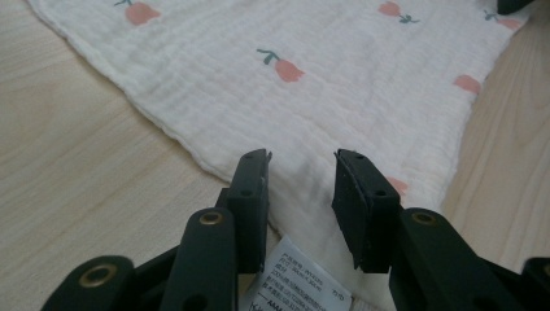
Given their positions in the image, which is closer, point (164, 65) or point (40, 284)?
point (40, 284)

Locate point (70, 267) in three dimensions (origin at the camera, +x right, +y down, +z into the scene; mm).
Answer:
(-67, 37, 91)

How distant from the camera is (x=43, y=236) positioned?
0.311 ft

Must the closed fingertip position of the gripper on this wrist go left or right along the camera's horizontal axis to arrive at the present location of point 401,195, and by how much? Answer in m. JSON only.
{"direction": "right", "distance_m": 0.037}

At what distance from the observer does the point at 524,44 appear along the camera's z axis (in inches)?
8.05

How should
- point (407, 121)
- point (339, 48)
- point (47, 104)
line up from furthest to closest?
point (339, 48)
point (407, 121)
point (47, 104)

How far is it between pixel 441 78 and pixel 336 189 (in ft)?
0.405

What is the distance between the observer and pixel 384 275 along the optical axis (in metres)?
0.089

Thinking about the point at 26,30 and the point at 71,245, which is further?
the point at 26,30

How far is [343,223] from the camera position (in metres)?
0.090

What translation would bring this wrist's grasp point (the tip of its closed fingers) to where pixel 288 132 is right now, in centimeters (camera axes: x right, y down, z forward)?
(-0.4, -1.7, 0.6)

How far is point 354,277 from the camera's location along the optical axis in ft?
0.300

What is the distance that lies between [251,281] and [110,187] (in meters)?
0.064

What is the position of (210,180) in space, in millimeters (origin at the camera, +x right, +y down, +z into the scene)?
(-26, 10, 114)

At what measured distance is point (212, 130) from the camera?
0.125 metres

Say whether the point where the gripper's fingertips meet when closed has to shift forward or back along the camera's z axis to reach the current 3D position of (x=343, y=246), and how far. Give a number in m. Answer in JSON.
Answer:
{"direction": "back", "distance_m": 0.022}

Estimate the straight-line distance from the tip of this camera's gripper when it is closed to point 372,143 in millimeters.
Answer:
41

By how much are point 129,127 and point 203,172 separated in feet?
0.127

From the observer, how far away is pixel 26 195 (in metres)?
0.100

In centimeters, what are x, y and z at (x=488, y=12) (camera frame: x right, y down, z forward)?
(16.6, -11.2, 21.7)

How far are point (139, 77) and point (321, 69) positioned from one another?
9.1cm

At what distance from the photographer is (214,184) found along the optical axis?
4.46 inches

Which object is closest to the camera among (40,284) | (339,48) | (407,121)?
(40,284)

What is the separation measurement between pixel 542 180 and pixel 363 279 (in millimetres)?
122

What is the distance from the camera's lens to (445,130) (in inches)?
5.71

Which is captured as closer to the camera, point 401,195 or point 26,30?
point 401,195

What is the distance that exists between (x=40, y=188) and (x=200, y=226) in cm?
7.8
